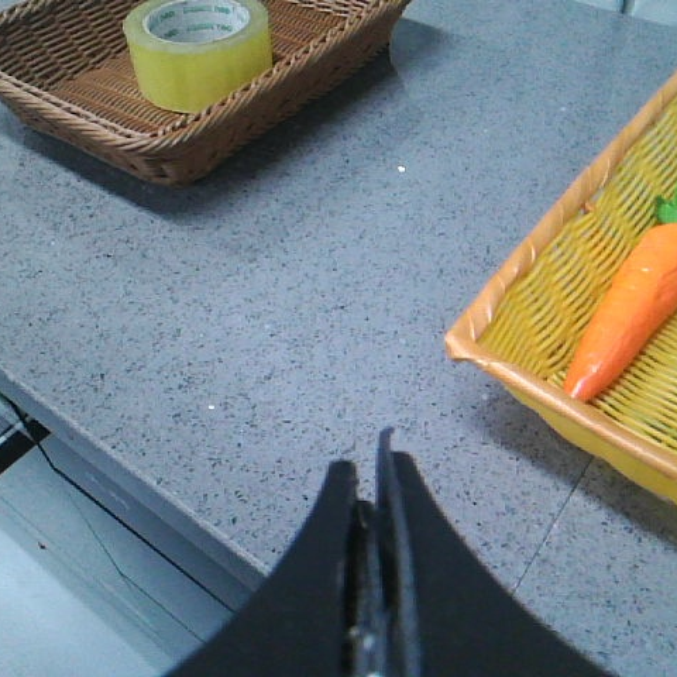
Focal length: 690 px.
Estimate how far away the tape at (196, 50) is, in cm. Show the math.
Physical size ~ 10.4 cm
Edges: (131, 56), (271, 56)
Size in the image = 271 - 131 = 140 px
Distance = focal length * physical size / size in the image = 690 * 10.4 / 140 = 51.3 cm
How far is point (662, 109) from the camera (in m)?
0.440
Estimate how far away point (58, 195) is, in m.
0.498
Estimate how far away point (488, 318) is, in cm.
32.4
